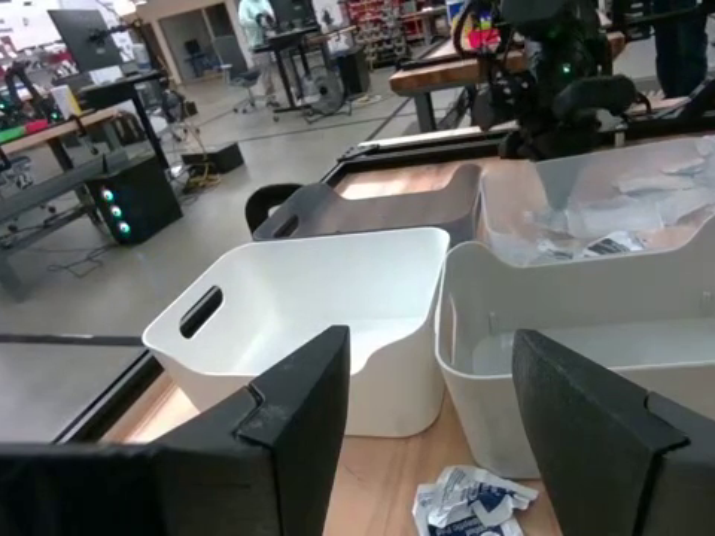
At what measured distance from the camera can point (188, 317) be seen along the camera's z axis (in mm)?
378

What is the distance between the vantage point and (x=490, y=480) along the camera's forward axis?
259mm

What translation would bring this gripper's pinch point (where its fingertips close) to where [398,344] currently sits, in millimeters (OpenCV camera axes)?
(4, 22, 158)

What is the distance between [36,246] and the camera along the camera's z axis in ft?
13.592

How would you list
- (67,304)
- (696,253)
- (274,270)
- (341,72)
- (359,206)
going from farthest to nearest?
1. (341,72)
2. (67,304)
3. (359,206)
4. (274,270)
5. (696,253)

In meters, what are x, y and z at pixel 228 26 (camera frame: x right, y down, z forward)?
(-1.220, -2.312, 4.719)

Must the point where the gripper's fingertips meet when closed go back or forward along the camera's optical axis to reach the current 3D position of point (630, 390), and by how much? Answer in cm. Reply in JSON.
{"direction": "back", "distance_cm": 3.7}

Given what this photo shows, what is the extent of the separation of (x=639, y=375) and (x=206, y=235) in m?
3.363

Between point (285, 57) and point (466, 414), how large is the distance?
4.993 metres

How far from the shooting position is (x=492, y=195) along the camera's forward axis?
60.5cm

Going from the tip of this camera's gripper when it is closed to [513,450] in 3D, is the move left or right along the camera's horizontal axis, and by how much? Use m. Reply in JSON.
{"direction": "right", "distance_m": 0.064}

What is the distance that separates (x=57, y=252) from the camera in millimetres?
3911

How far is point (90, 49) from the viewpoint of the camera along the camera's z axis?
315.0 cm

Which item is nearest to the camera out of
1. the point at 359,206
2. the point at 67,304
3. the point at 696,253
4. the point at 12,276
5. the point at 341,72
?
the point at 696,253

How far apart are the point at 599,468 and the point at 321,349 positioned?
0.051 meters

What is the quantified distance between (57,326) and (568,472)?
315.9 cm

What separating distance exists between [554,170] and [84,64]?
341.6 centimetres

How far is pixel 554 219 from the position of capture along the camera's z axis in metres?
0.505

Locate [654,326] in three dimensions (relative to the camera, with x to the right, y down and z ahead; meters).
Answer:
(0.213, 0.042, 0.327)

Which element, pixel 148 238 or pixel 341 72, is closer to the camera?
pixel 148 238

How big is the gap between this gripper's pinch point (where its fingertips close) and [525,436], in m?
0.164

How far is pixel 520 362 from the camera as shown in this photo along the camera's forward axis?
0.319ft

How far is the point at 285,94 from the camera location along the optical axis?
16.325 ft

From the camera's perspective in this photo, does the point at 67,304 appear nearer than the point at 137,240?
Yes

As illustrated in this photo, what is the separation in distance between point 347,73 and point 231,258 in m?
4.694

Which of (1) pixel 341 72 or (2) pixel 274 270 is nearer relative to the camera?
(2) pixel 274 270

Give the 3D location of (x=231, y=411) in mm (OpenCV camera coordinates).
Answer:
(-17, 20, 68)
